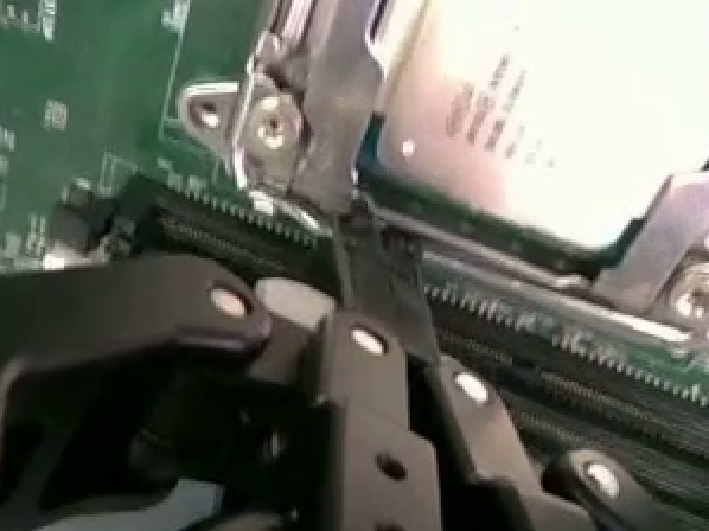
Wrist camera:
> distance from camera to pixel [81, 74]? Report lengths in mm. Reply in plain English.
It's about 155 mm away.
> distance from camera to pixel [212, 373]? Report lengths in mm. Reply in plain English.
It's about 112 mm away.
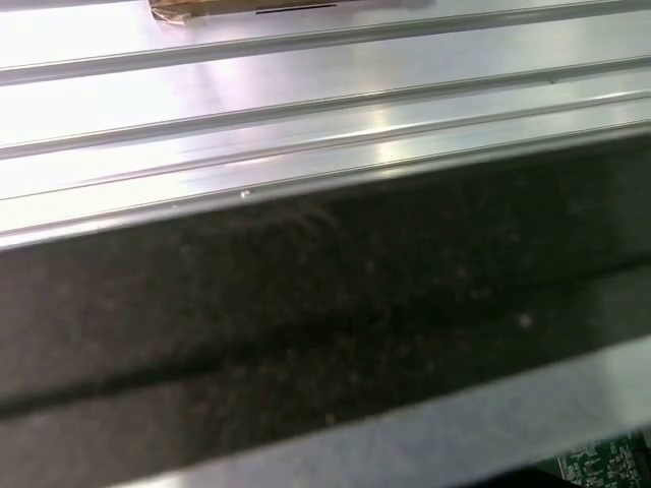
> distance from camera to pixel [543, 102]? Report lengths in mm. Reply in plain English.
It's about 234 mm away.
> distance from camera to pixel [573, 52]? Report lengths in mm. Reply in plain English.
It's about 241 mm away.
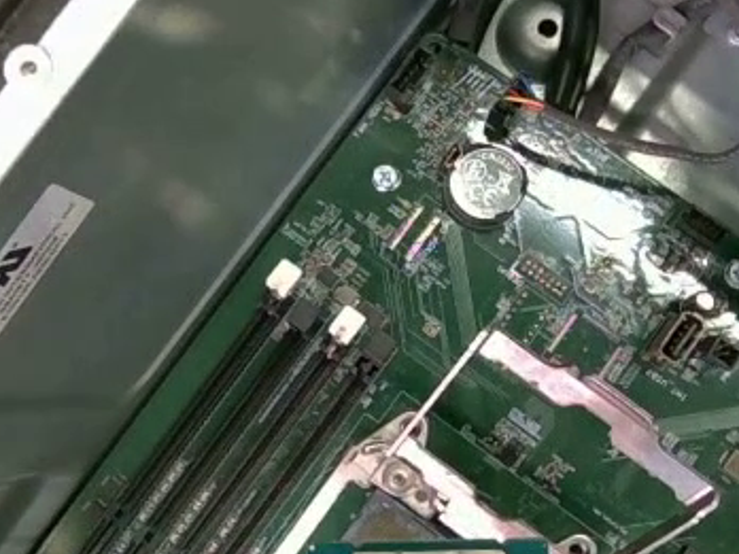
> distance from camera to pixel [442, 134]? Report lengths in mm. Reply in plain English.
It's about 240 mm away.
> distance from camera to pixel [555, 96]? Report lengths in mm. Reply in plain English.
It's about 250 mm away.
